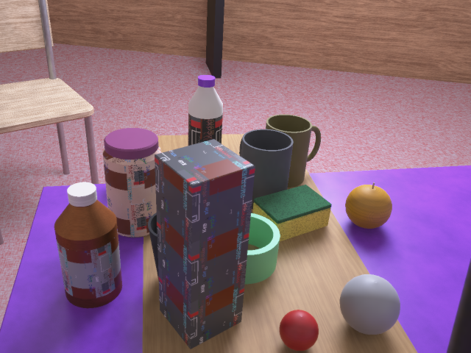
Tell me the distance from the camera to the mug at (268, 160).
A: 188.9 cm B: 42.3 cm C: 69.7 cm D: 114.7 cm
=> C
Find which of the spot at (360, 279) and the box at (202, 237) lies farther from the camera.
A: the box at (202, 237) B: the spot at (360, 279)
=> B
Distance of the ball at (299, 330) from the lens?
A: 26.0 cm B: 48.5 cm C: 90.6 cm
=> B
Report the depth value at the bottle at (88, 248).
A: 50.2 cm B: 27.7 cm
=> A
Under 300 cm from the camera, the spot at (190, 30)?
A: Yes B: No
=> B
farther from camera: the spot at (332, 316) than the spot at (458, 211)?
A: No B: Yes
=> A
